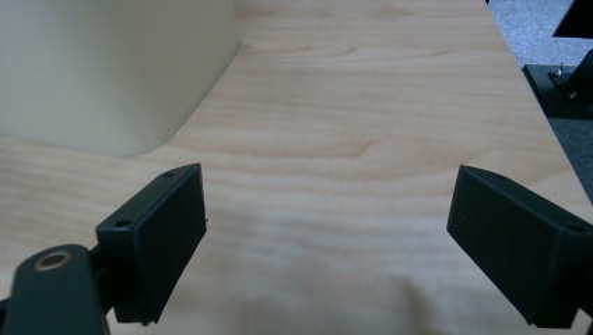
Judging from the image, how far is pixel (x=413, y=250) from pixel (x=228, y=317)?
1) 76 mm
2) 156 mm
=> 1)
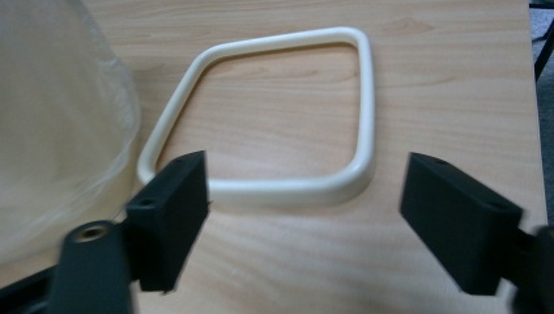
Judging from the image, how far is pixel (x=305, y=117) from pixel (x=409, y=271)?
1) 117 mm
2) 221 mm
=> 1)
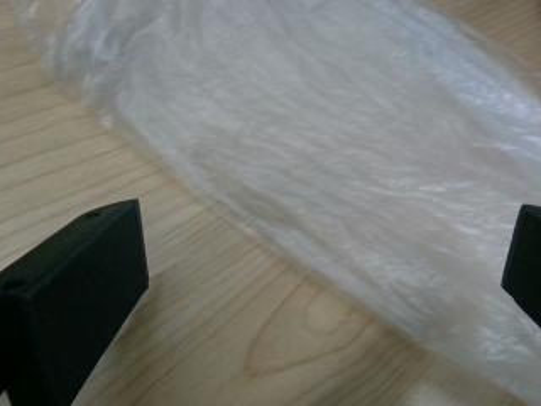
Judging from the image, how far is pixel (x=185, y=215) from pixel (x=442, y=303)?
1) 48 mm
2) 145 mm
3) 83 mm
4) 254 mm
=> 3)
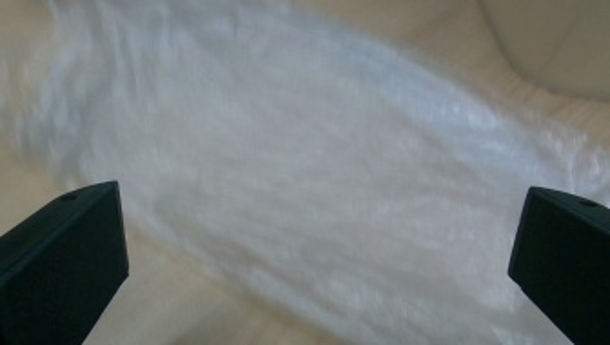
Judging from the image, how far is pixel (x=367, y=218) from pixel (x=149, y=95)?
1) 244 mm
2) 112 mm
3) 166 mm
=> 2)
